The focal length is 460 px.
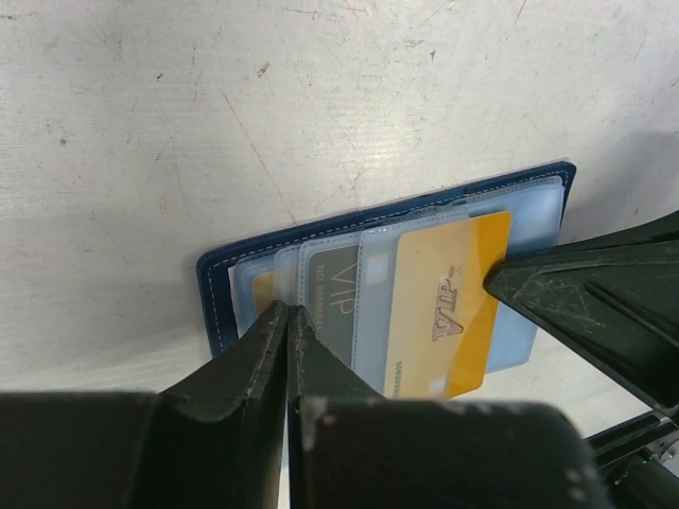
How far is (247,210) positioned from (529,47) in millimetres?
110

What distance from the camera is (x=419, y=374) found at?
0.200m

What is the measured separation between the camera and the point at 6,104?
9.5cm

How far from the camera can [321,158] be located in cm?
14.1

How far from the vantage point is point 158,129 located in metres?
0.113

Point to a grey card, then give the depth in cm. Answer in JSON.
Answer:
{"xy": [333, 308], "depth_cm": 16.2}

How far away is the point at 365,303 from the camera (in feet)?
0.553

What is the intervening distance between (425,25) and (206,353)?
0.125 m

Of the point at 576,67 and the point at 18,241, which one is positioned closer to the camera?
the point at 18,241

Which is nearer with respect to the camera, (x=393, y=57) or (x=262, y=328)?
(x=262, y=328)

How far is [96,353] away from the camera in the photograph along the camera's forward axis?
0.441 ft

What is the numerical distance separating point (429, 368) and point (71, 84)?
0.167m

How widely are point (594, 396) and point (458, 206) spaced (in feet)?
0.837

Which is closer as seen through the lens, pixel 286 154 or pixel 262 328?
pixel 262 328

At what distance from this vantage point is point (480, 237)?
0.183 metres

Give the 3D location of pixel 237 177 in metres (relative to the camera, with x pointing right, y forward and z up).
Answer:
(-0.029, 0.130, 0.022)

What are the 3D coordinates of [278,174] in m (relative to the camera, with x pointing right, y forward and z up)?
(-0.018, 0.136, 0.024)

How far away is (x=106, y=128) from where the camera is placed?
10.7 cm
